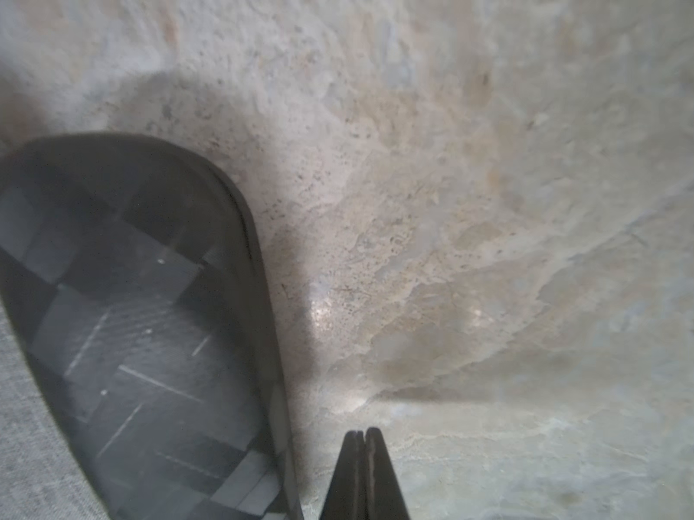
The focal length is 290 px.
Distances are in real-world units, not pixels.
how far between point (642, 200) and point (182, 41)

approx. 128 mm

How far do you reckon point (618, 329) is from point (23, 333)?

approx. 166 mm

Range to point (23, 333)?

approx. 78 mm

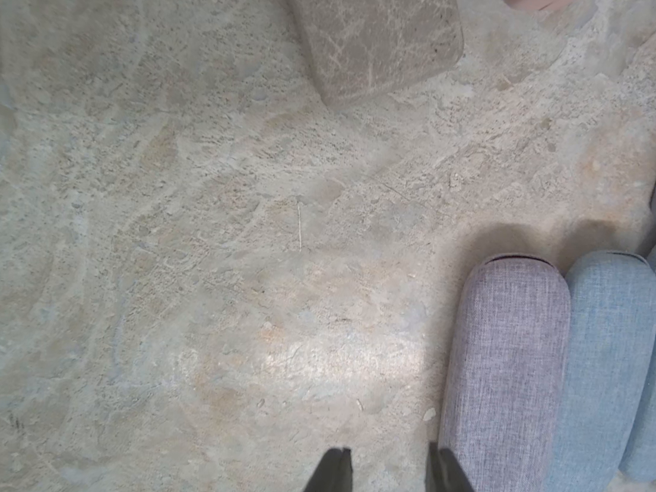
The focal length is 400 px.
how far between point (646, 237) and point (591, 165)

approx. 68 mm

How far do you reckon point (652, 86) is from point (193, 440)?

approx. 321 mm

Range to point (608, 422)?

approx. 218 mm

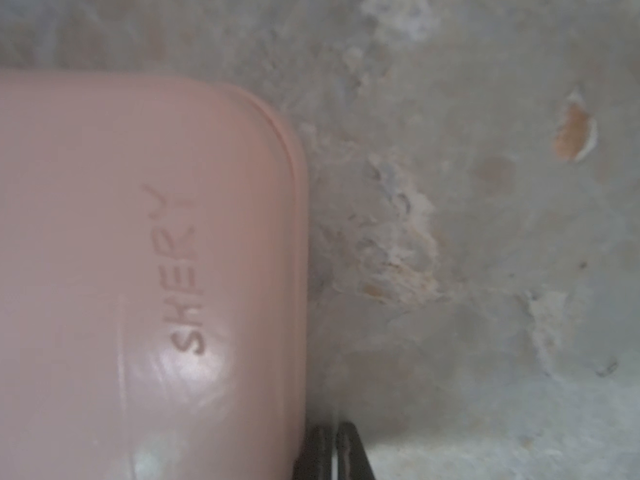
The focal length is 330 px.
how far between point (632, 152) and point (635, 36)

approx. 20 mm

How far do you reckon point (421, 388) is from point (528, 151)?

approx. 60 mm

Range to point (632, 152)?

approx. 65 mm

